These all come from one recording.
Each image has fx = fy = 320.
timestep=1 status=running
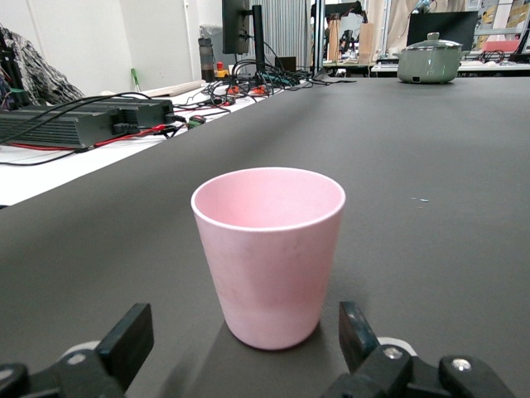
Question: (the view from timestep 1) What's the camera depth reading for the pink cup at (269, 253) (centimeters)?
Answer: 13.7

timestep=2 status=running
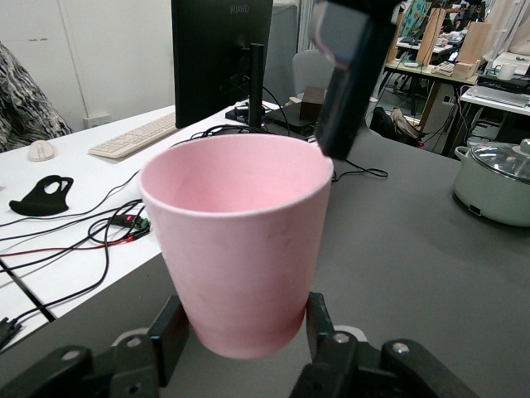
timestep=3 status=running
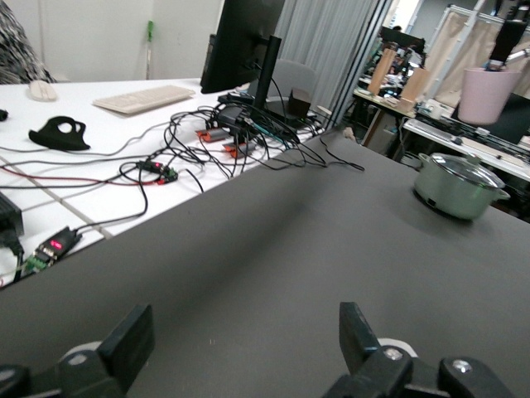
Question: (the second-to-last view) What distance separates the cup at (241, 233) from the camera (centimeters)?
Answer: 9.1

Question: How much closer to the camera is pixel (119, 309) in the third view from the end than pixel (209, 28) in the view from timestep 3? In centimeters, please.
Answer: 205.0

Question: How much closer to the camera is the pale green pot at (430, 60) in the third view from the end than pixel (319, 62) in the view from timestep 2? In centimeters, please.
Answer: 83.4

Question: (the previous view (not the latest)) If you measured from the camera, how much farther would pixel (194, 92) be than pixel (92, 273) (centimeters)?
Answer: 21.9

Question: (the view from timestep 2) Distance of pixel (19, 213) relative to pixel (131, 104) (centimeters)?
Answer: 185.5

